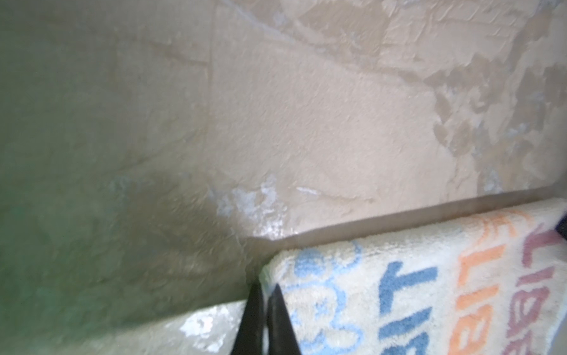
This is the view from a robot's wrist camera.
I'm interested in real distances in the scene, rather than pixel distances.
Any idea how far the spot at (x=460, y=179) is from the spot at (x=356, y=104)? About 89 millimetres.
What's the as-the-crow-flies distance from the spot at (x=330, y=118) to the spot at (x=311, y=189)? I'd say 31 millimetres.
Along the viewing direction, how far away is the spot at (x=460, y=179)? Estimated at 139 millimetres.
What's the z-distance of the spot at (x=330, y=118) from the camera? Roughly 98 millimetres from the viewpoint.
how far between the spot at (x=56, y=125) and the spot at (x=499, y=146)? Just about 227 millimetres.
